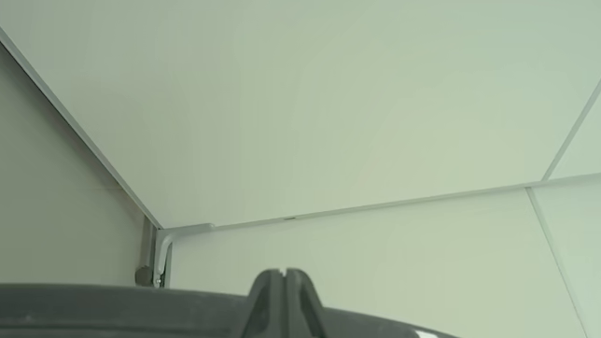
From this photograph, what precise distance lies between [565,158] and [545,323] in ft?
1.23

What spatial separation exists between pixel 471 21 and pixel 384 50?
14.1 cm

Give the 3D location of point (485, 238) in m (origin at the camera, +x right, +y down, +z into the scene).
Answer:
(0.436, 0.166, 1.088)

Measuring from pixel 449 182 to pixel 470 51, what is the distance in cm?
37.4

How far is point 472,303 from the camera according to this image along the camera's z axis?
1.01m

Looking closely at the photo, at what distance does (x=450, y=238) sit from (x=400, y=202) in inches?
5.78

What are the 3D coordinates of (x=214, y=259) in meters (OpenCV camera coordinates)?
(-0.219, 0.228, 1.131)

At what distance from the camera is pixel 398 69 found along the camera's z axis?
2.684 ft

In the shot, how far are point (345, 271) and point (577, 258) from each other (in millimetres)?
521

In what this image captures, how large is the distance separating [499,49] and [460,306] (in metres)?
0.55

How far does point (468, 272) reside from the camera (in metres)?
1.05

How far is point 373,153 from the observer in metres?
0.99

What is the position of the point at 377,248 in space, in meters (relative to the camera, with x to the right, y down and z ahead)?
(0.184, 0.194, 1.100)

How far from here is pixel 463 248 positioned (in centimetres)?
107.8

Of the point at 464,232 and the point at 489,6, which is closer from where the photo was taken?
the point at 489,6

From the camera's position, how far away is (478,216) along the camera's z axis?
1119 millimetres

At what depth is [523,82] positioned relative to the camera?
86.6 centimetres

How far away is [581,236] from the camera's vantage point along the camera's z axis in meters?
1.07

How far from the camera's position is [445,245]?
108.8cm
